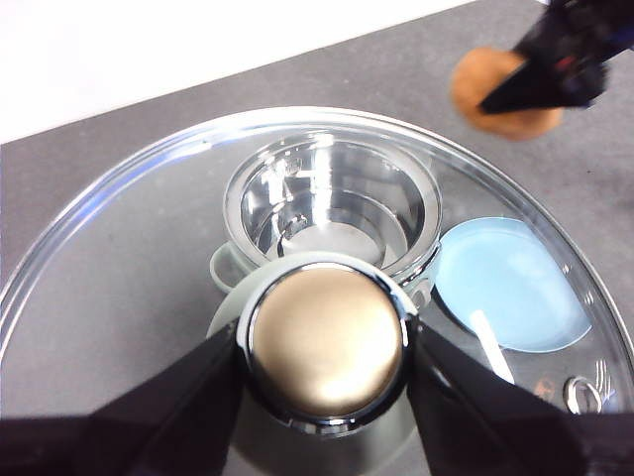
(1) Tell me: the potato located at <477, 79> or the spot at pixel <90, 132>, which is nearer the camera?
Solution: potato located at <477, 79>
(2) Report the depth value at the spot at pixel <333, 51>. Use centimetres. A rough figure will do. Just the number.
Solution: 94
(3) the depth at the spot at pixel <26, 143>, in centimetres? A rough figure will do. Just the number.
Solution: 75
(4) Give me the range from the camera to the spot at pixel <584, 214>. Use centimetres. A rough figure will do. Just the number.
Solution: 65
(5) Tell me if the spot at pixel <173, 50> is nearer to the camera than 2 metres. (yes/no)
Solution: yes
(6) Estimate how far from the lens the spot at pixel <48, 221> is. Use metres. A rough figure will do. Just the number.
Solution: 0.64
